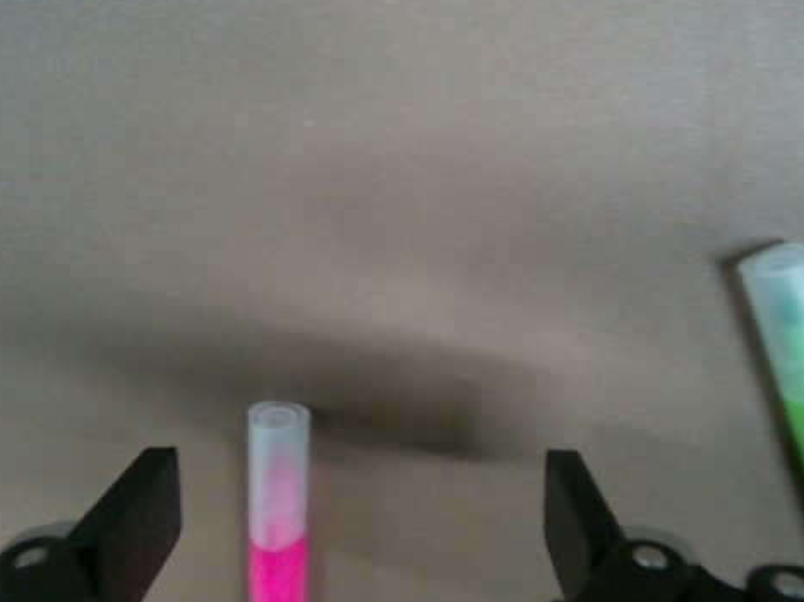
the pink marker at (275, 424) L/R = Left.
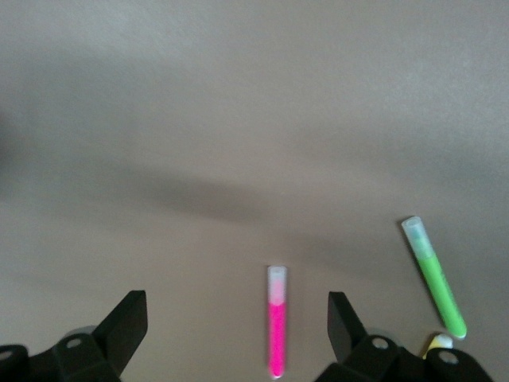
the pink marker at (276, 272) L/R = Right.
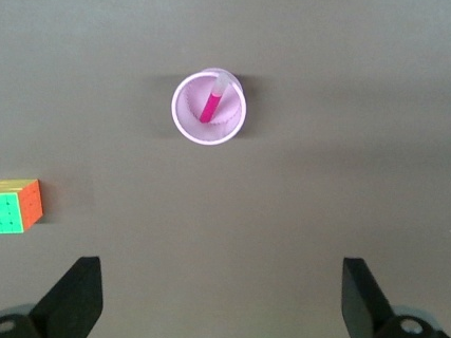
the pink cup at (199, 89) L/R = Left.
